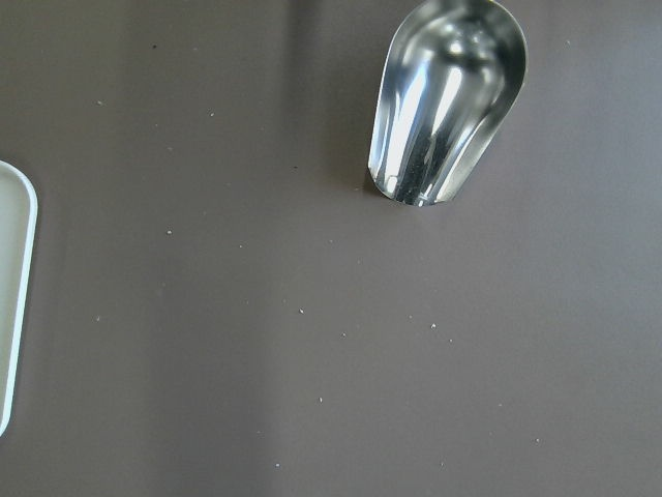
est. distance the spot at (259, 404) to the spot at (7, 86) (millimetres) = 310
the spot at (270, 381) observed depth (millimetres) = 365
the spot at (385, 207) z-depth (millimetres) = 369
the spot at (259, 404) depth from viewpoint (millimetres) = 364
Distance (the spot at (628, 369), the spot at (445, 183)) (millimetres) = 205
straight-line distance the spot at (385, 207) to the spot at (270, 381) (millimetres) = 160
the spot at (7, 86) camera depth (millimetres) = 364
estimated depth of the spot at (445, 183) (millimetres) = 352
